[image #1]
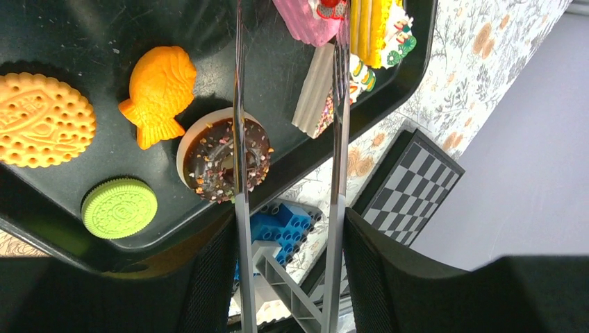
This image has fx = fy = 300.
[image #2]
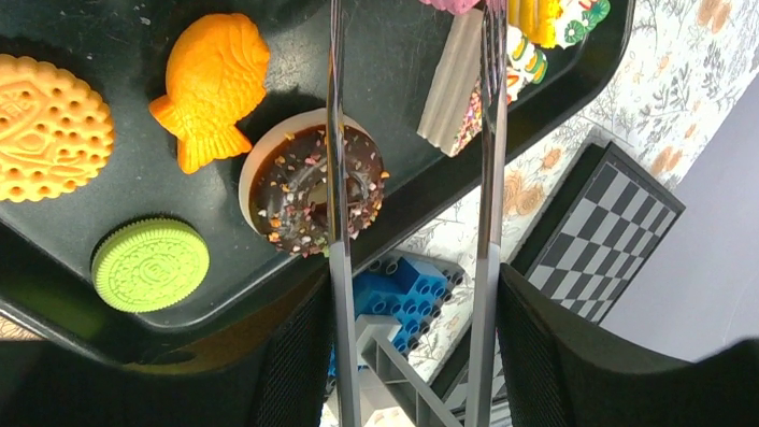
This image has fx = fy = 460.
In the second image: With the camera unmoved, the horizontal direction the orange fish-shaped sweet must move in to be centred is right.
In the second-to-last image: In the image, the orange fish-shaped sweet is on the left.
